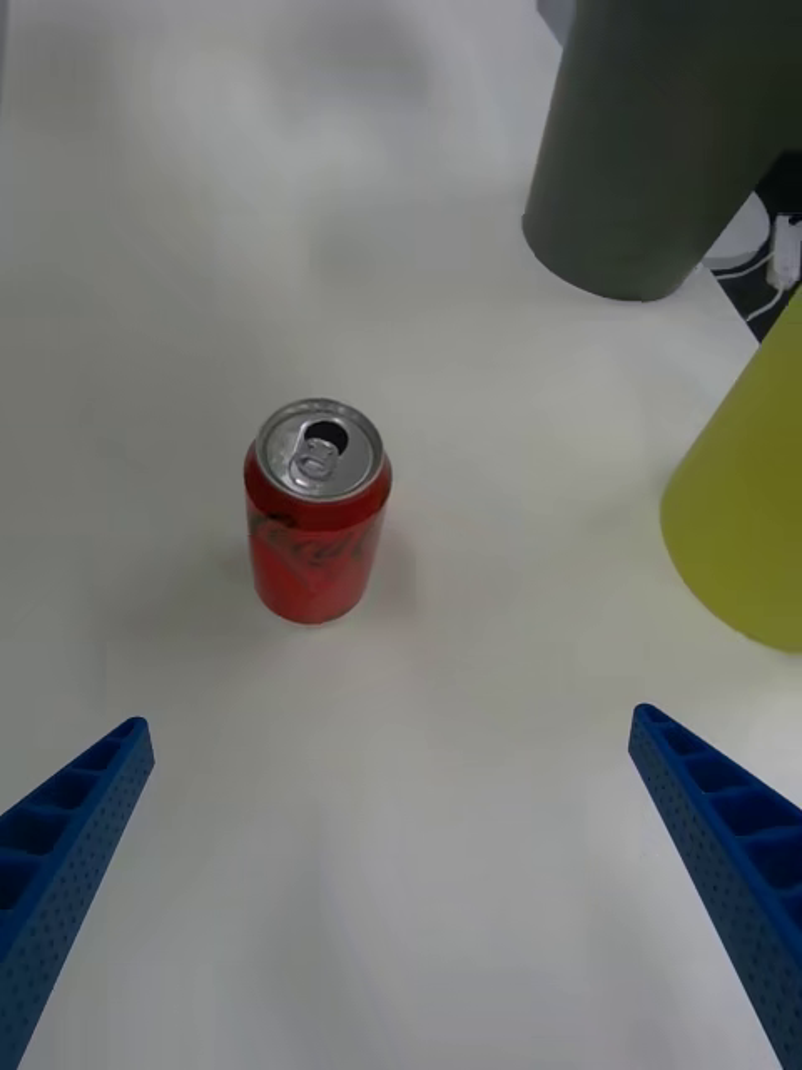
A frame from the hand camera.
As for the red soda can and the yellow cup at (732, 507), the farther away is the yellow cup.
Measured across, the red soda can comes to 5.8 cm.
